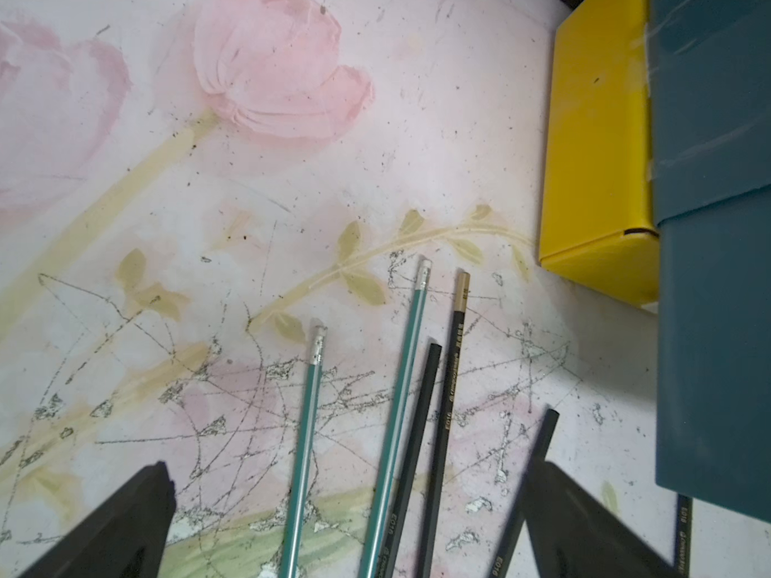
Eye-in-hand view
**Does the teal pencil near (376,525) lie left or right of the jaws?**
Right for the teal pencil near (376,525).

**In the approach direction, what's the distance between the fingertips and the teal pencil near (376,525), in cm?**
The teal pencil near (376,525): 5 cm.

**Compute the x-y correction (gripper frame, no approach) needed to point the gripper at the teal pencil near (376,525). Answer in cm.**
It's 1 cm to the right and 11 cm down in the gripper's frame.

